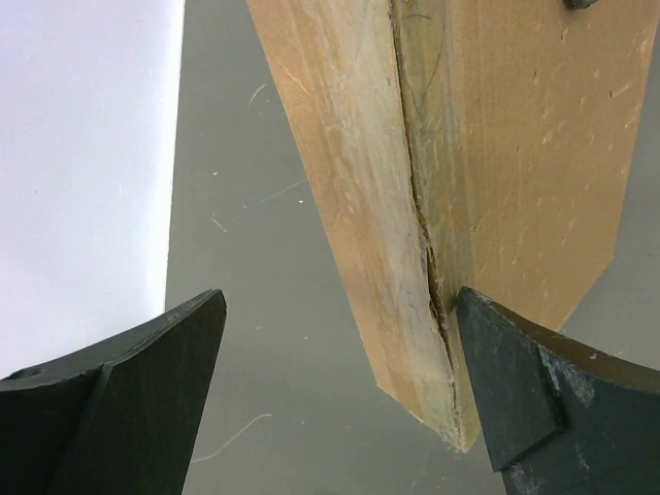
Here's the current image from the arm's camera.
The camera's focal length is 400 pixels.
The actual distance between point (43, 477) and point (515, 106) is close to 16.1 centimeters.
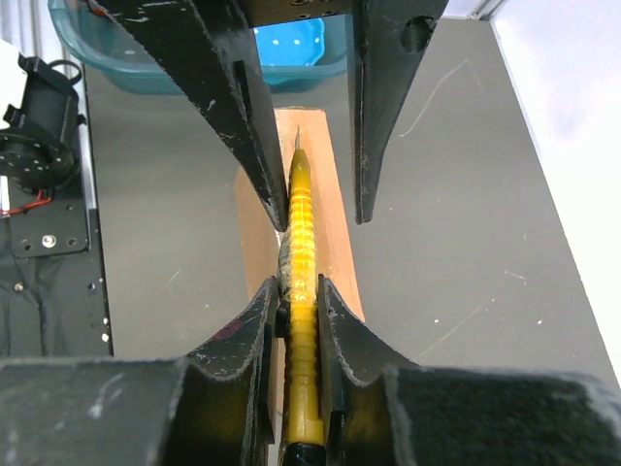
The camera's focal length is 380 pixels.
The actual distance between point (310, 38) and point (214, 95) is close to 53.3 centimeters.
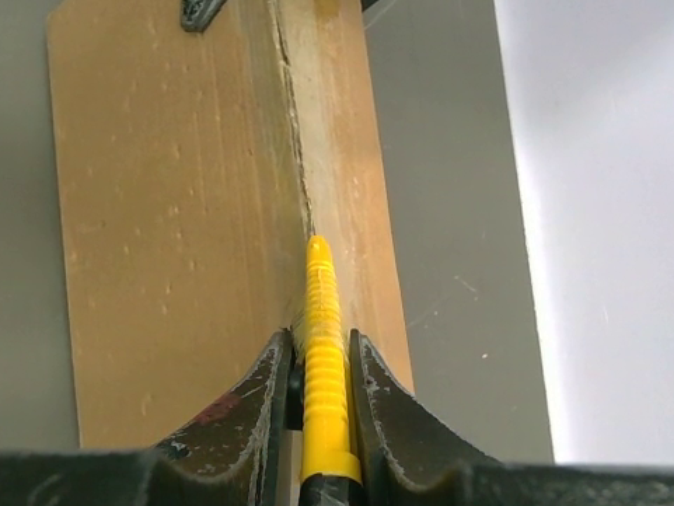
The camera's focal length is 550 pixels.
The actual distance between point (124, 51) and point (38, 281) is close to 13.8 centimeters.
